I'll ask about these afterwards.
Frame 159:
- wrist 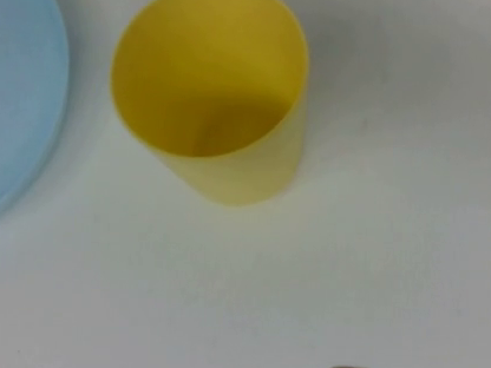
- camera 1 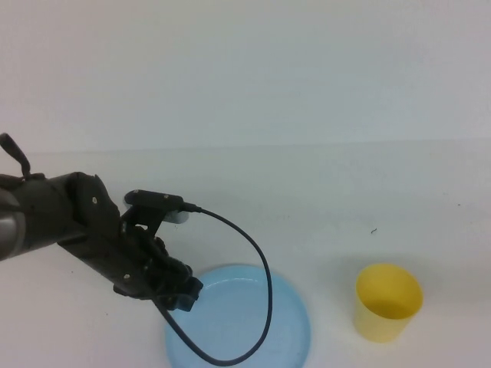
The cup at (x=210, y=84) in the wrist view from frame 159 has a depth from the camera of 0.338 meters.
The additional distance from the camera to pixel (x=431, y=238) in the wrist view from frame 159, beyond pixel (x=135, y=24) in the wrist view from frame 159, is 0.048 meters.
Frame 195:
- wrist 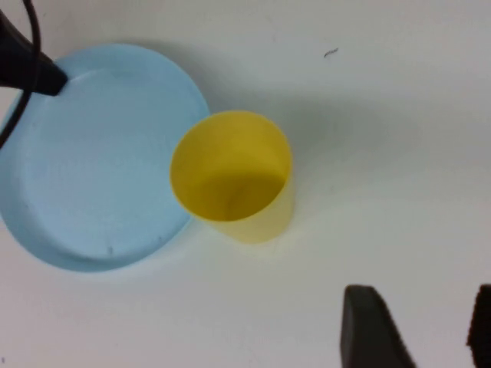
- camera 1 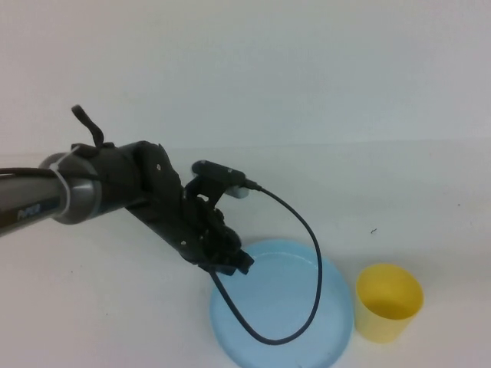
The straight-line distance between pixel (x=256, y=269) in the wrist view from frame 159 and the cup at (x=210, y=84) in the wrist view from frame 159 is 0.090 meters.
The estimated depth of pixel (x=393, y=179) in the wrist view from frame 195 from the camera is 0.344 meters.
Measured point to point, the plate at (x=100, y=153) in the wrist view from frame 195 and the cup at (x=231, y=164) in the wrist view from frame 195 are 0.132 meters apart.
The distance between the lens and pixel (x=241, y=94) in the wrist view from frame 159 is 0.350 meters.
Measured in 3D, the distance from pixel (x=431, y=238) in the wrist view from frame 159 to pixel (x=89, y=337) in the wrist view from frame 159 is 0.166 meters.
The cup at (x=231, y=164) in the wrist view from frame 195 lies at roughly 0.342 meters from the camera.
